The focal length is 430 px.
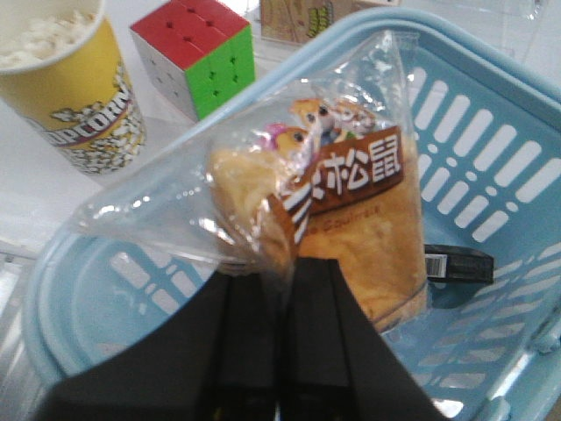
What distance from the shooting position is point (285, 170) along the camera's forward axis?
0.378ft

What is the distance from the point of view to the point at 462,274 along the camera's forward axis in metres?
0.344

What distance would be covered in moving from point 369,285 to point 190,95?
33.8cm

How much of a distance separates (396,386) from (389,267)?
0.092m

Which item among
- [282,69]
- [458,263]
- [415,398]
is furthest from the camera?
[458,263]

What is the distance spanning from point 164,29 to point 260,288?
39.9 cm

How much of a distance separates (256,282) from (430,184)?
0.320 meters

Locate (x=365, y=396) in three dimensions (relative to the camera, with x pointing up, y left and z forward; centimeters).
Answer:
(-3.1, -1.3, 6.6)

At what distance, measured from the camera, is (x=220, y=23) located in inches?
17.20

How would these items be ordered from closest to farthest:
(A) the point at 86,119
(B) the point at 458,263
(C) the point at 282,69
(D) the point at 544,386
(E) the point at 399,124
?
(E) the point at 399,124
(D) the point at 544,386
(C) the point at 282,69
(B) the point at 458,263
(A) the point at 86,119

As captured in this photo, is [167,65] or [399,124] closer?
[399,124]

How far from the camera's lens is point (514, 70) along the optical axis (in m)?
0.277

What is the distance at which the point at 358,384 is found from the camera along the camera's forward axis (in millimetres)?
69

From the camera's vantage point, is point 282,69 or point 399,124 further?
point 282,69

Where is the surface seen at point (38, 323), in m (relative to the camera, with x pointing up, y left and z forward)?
(-0.063, 0.117, 0.208)

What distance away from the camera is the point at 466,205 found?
370 mm

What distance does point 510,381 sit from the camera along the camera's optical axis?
202mm

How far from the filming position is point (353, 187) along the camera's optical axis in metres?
0.137

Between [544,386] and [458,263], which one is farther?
[458,263]

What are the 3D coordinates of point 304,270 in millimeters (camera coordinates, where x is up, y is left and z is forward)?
(-20, -6, 108)

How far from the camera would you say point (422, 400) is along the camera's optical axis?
0.066 meters

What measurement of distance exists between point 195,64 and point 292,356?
38.1 cm

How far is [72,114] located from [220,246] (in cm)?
31.1
